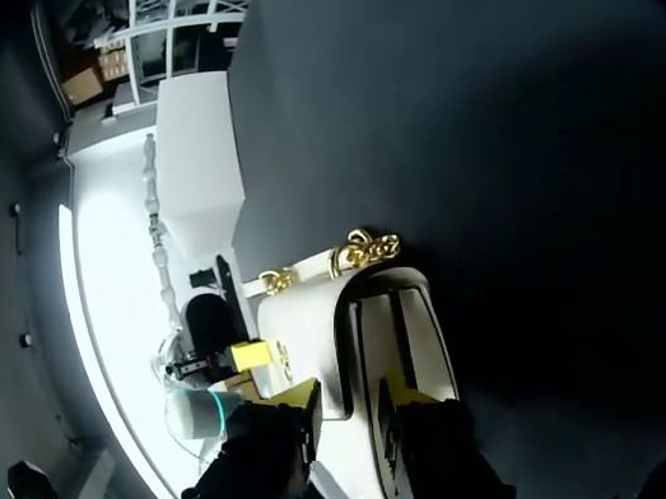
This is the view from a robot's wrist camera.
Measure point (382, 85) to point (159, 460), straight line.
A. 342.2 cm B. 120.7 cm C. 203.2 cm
A
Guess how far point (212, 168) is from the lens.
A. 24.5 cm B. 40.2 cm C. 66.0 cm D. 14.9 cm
B
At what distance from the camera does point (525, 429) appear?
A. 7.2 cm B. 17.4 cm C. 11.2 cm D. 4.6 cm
A
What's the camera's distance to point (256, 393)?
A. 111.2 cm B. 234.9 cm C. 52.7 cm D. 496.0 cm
B
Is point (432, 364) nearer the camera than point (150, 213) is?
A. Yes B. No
A
